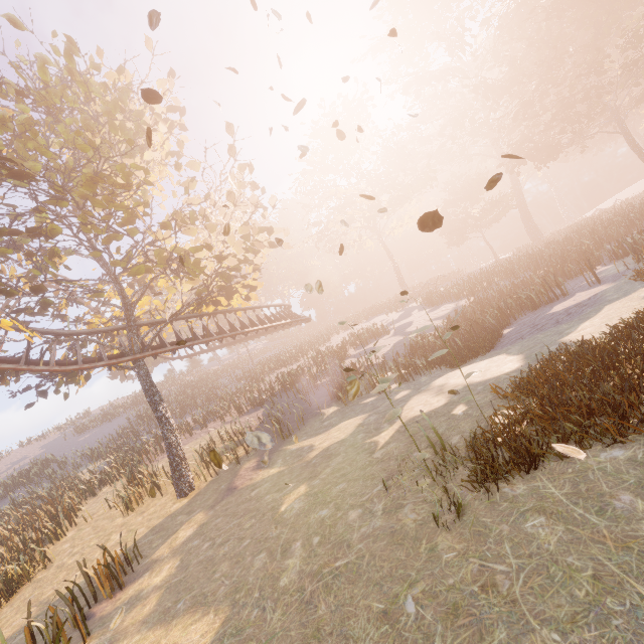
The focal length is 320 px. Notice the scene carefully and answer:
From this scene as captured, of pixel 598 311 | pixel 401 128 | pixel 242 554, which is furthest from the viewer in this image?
pixel 401 128

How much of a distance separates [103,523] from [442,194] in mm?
67958

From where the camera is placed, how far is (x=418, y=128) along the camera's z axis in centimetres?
3762

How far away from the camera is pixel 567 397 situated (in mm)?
5309

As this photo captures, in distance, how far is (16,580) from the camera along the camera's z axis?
12914 millimetres

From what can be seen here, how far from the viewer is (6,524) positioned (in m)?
18.9

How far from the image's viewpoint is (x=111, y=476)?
20281 mm

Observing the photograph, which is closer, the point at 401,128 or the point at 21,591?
the point at 21,591

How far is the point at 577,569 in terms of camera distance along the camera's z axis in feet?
9.98

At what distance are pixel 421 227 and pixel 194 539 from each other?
1050cm

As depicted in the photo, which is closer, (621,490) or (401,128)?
(621,490)

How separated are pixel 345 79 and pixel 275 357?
35299mm

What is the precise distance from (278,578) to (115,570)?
7646 mm

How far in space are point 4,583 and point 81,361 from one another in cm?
909

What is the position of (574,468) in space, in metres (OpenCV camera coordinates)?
(3.28, 1.91, 4.19)

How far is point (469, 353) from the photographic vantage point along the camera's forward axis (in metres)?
13.0

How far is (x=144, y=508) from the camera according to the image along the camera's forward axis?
14484mm

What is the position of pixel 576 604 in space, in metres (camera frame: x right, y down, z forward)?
(2.20, 2.45, 2.79)

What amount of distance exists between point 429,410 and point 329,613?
245 inches

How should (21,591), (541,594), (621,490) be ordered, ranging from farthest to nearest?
(21,591) > (621,490) > (541,594)

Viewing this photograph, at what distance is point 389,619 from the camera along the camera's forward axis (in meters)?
3.58

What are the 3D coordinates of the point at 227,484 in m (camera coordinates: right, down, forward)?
(-3.78, 6.53, 12.95)

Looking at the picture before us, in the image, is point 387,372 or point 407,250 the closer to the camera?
point 387,372
